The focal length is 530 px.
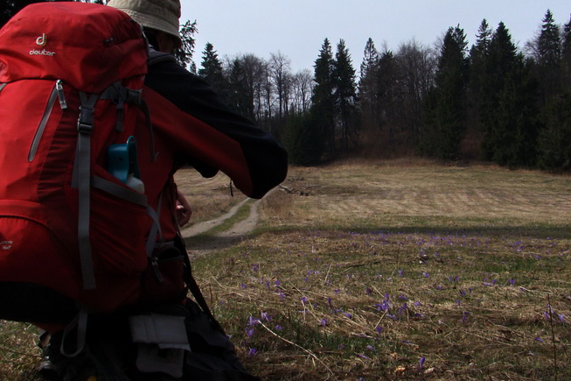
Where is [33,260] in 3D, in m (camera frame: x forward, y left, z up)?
(1.61, 0.74, -0.21)

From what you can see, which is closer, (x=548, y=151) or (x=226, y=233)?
(x=226, y=233)

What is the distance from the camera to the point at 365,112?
251 feet

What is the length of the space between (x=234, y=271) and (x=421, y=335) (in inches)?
146

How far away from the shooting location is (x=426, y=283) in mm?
5421

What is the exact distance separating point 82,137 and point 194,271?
6.01 meters

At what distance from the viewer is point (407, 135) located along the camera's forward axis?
72795 mm

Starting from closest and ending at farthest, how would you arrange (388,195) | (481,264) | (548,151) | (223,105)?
(223,105) → (481,264) → (388,195) → (548,151)

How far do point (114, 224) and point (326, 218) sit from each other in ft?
64.9

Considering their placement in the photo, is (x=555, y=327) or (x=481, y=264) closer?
(x=555, y=327)

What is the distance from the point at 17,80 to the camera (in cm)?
182

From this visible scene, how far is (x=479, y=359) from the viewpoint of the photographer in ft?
9.89

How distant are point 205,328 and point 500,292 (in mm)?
3449

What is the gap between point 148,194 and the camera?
2.05 metres

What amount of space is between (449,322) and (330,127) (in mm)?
69824

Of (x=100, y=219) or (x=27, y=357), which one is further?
(x=27, y=357)

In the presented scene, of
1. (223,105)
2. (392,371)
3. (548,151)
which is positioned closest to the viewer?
(223,105)

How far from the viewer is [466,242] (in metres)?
9.70

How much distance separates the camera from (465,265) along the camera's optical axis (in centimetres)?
679

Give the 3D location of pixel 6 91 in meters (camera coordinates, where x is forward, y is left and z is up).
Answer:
(1.81, 0.91, 0.32)

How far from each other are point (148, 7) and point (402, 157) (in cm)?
6647

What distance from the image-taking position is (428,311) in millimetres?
4081

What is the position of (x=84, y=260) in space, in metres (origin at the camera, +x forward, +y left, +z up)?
(1.66, 0.61, -0.22)
